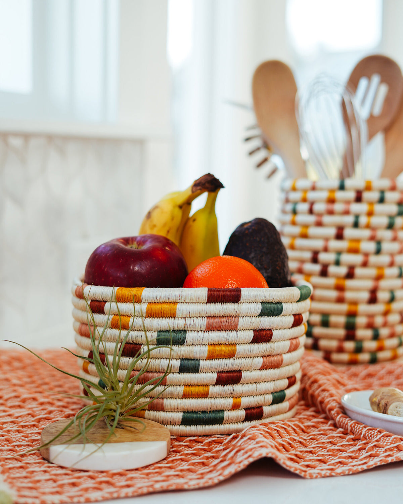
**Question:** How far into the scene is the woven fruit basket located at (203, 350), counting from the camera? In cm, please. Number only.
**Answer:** 59.9

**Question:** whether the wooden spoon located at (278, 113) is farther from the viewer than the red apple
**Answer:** Yes

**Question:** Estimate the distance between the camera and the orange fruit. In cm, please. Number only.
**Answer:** 63.2

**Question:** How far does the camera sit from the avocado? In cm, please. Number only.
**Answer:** 69.3

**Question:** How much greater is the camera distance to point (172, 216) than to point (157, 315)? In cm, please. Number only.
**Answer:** 14.2

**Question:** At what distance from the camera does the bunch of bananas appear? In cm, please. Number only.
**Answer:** 75.8

